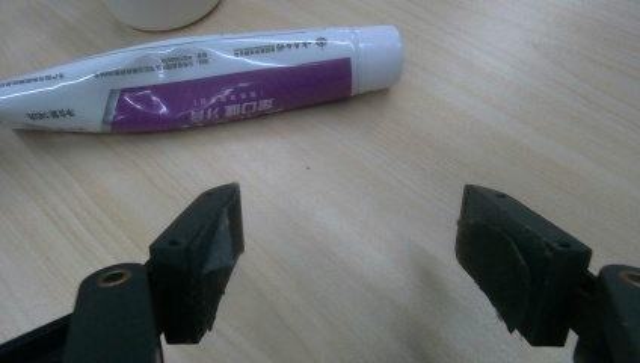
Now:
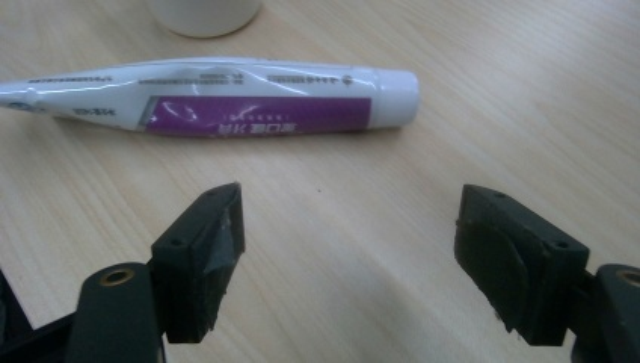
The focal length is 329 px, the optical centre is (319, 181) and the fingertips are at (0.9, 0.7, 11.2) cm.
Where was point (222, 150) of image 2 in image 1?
[198, 140]
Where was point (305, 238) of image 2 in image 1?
[298, 220]
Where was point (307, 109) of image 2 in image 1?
[283, 81]
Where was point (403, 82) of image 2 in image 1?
[383, 36]
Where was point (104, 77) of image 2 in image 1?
[56, 75]
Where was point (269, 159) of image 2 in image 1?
[250, 143]
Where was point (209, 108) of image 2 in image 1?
[176, 95]
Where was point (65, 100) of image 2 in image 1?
[16, 105]
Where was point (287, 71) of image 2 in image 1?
[254, 42]
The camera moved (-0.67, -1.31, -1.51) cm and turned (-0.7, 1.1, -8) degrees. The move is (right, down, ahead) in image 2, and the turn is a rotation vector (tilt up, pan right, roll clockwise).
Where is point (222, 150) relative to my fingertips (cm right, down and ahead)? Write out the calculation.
Match in image 1: (198, 140)
Lens distortion: small
With the camera's turn undone = (198, 140) rotated by (0.7, -1.1, 8) degrees = (198, 119)
Shift in y = 119 - 150 = -31 px
Pixels from centre = 119 - 181 = -62 px
Depth = (focal length * move down - pixels from centre * move ahead) / shift = (329 * (-1.31) - (-62) * (-1.51)) / (-31) = (-430.99 - 93.62) / (-31) = -524.61 / (-31) = 16.9 cm
Right of the camera = (x - centre x) * depth / focal length = (222 - 319) * 16.9 / 329 = -5.0 cm
Down from the camera = (y - centre y) * depth / focal length = (150 - 181) * 16.9 / 329 = -1.6 cm
From the fingertips = (right, down, depth) - fingertips = (-5.0, -1.6, 16.9) - (0.9, 0.7, 11.2) = (-5.9, -2.3, 5.7) cm
Would closing now pinch that exact spot? no
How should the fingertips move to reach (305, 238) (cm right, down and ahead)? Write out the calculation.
Match in image 1: (298, 220)
Lens distortion: small
With the camera's turn undone = (298, 220) rotated by (0.7, -1.1, 8) degrees = (287, 212)
Shift in y = 212 - 238 = -26 px
Pixels from centre = 212 - 181 = 31 px
Depth = (focal length * move down - pixels from centre * move ahead) / shift = (329 * (-1.31) - 31 * (-1.51)) / (-26) = (-430.99 - (-46.81)) / (-26) = -384.18 / (-26) = 14.8 cm
Right of the camera = (x - centre x) * depth / focal length = (305 - 319) * 14.8 / 329 = -0.6 cm
Down from the camera = (y - centre y) * depth / focal length = (238 - 181) * 14.8 / 329 = 2.6 cm
From the fingertips = (right, down, depth) - fingertips = (-0.6, 2.6, 14.8) - (0.9, 0.7, 11.2) = (-1.5, 1.9, 3.6) cm
Would closing now pinch that exact spot? no
